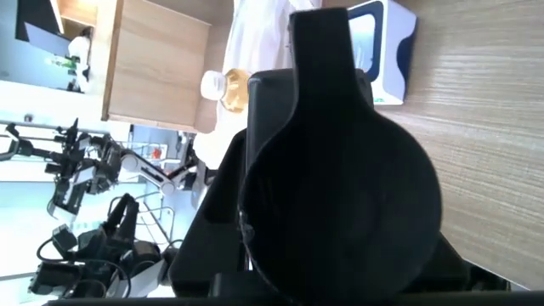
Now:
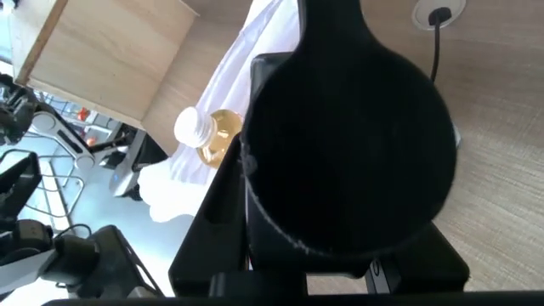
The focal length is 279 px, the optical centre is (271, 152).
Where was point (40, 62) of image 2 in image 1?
[112, 101]
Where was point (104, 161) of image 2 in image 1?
[182, 184]
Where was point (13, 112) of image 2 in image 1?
[107, 162]
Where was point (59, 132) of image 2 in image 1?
[142, 168]
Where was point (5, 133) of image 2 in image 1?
[106, 177]
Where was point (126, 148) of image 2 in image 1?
[195, 168]
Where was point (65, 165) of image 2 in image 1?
[156, 200]
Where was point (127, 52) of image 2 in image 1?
[167, 73]
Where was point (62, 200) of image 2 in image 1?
[161, 230]
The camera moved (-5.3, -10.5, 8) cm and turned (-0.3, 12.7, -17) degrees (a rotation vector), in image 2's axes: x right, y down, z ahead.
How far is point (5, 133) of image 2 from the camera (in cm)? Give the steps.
Match in image 1: (106, 177)
Lens distortion: small
Corrected for the turn = (106, 177) rotated by (0.3, -12.7, 17) degrees = (9, 111)
Shift in y = 111 - 133 = -22 px
Pixels from centre = 111 - 152 = -41 px
Depth = (focal length × move down - pixels from centre × move ahead) / shift = (279 × (-10.5) - (-41) × 8) / (-22) = (-2929.5 - (-328)) / (-22) = -2601.5 / (-22) = 118.2 cm
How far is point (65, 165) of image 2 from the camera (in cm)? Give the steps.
Match in image 1: (156, 200)
Lens distortion: small
Corrected for the turn = (156, 200) rotated by (0.3, -12.7, 17) degrees = (65, 154)
Shift in y = 154 - 165 = -11 px
Pixels from centre = 154 - 152 = 2 px
Depth = (focal length × move down - pixels from centre × move ahead) / shift = (279 × (-10.5) - 2 × 8) / (-11) = (-2929.5 - 16) / (-11) = -2945.5 / (-11) = 267.8 cm
